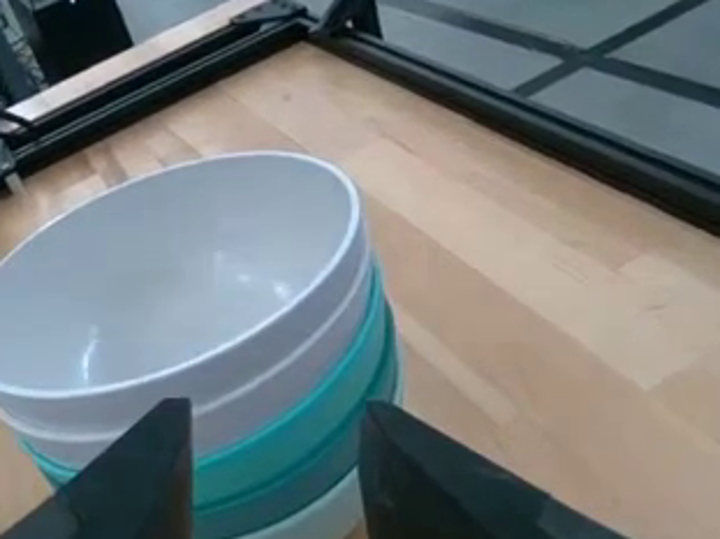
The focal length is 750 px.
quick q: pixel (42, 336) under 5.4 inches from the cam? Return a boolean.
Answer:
false
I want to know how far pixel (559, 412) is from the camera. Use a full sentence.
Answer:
The distance from the camera to pixel (559, 412) is 14.1 inches.
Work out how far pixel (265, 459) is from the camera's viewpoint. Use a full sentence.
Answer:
Pixel (265, 459) is at a depth of 8.9 inches.
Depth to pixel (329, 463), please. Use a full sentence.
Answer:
From where the picture was taken, pixel (329, 463) is about 9.7 inches away.
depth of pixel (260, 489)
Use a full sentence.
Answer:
Measured from the camera, pixel (260, 489) is 9.1 inches away.
